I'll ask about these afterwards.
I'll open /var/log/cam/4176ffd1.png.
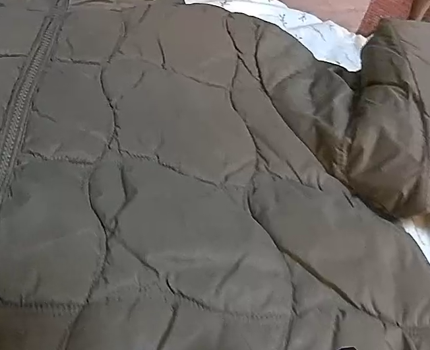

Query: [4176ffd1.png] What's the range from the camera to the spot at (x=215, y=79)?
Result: 31.3 centimeters.
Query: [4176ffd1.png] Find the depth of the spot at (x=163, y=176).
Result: 22.9 centimeters.
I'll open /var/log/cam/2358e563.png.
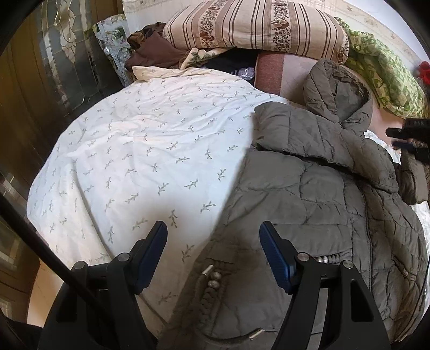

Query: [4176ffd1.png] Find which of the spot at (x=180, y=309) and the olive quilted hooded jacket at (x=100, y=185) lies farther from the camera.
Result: The olive quilted hooded jacket at (x=100, y=185).
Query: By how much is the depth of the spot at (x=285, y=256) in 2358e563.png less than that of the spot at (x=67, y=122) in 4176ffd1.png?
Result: 16.5 centimeters.
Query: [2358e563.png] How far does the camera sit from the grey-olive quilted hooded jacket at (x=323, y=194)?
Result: 22.3 centimeters.
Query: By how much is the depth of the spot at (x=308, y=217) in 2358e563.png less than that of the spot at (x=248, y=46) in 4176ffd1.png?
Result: 15.5 centimeters.
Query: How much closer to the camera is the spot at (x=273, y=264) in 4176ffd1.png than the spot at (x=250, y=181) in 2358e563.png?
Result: 4.6 centimeters.
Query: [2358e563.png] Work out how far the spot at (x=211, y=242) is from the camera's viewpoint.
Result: 18.9 centimeters.
